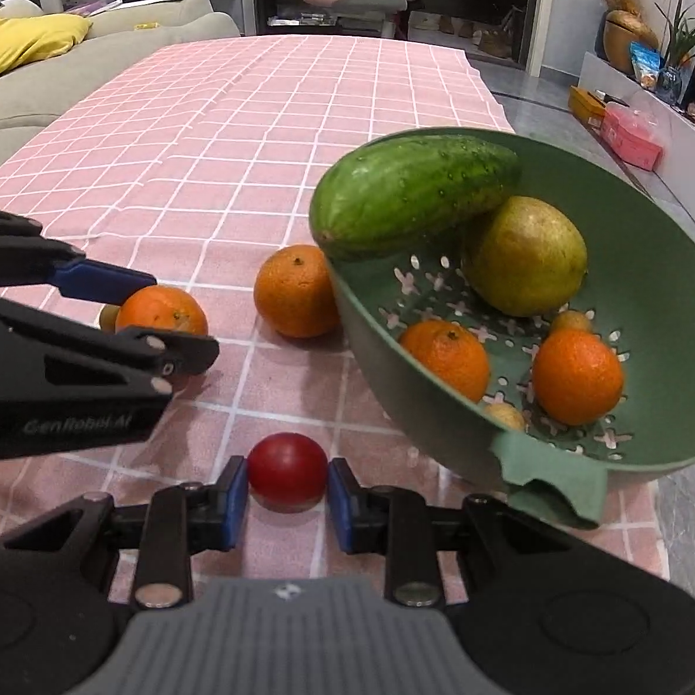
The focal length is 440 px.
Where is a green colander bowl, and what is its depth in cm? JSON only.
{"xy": [652, 295], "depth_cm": 17.2}
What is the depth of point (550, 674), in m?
0.036
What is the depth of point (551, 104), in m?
1.599
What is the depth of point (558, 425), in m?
0.180
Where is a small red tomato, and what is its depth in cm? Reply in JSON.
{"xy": [287, 467], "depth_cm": 13.4}
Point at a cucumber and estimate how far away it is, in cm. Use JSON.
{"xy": [391, 192], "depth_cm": 11.5}
